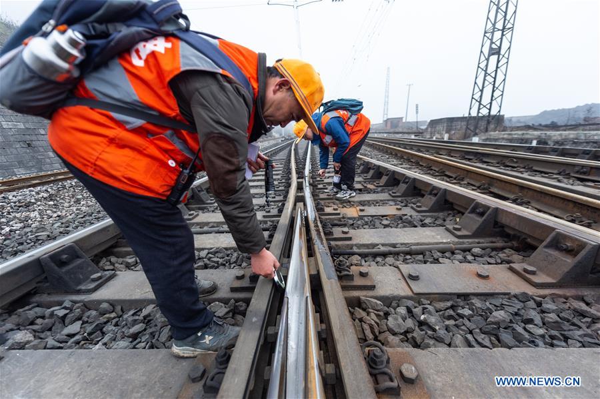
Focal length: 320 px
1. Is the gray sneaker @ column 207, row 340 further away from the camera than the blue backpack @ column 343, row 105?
no
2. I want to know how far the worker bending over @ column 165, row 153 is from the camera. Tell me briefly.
Roughly 1059 millimetres.
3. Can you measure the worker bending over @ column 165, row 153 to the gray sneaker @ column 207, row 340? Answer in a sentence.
My estimate is 705 millimetres.
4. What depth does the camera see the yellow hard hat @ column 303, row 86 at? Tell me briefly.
Around 1177 millimetres.
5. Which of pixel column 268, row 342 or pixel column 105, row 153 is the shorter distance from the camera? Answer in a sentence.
It's pixel column 105, row 153.
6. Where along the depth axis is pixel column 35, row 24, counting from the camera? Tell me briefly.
903 millimetres or so.
